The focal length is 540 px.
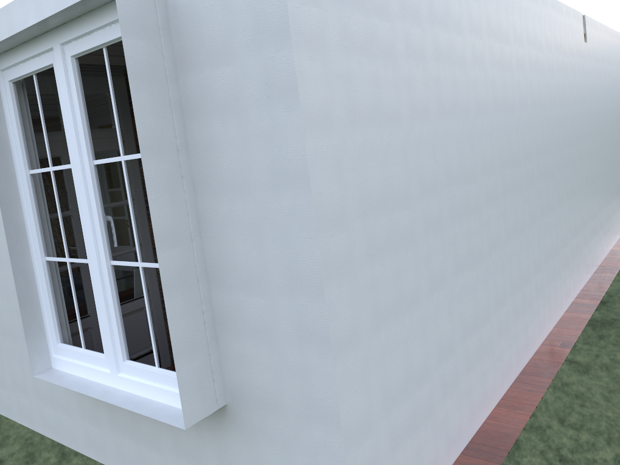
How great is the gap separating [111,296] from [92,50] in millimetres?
1292

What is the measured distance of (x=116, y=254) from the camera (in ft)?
15.5

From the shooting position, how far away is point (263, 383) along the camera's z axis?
253 cm

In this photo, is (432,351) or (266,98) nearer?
(266,98)

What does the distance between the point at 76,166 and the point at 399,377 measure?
2.02m

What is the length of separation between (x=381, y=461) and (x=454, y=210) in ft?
4.81

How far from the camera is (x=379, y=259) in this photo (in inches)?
99.6

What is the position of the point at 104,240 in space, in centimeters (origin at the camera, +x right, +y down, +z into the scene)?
(-111, 4, 292)

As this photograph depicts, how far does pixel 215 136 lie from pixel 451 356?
1848 mm

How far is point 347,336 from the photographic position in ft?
7.60

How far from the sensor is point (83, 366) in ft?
10.8

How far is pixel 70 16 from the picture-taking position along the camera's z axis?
2.59m

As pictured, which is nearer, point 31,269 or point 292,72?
point 292,72

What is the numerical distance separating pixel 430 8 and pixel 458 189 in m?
1.06

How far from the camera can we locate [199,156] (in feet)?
8.15

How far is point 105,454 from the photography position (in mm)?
3620

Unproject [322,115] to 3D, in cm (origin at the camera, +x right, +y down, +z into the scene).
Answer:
(5, -48, 218)

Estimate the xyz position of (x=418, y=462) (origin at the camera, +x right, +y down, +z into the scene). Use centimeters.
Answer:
(55, 117, 282)

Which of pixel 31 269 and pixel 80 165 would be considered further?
pixel 31 269

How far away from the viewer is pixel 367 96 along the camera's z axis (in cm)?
245

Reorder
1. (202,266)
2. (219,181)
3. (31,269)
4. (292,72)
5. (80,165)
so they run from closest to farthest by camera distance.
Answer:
(292,72) → (219,181) → (202,266) → (80,165) → (31,269)

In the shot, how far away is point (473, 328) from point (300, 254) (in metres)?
1.67

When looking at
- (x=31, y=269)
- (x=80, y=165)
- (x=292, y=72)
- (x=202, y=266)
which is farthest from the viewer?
(x=31, y=269)
